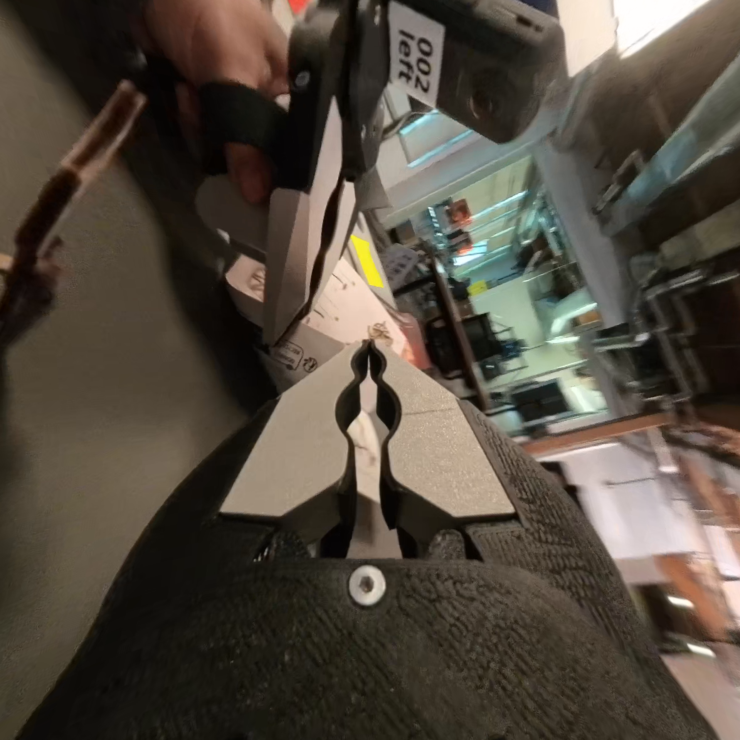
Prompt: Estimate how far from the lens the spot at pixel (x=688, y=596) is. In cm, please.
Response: about 464.2 centimeters

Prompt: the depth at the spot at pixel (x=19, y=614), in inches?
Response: about 2.7 inches

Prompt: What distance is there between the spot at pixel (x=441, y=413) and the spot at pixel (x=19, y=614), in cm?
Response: about 11.0 centimeters

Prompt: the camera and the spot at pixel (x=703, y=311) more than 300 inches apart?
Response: nope

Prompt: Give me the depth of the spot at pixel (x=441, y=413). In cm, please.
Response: about 9.1 centimeters

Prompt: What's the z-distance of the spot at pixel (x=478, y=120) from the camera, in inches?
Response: about 6.3 inches

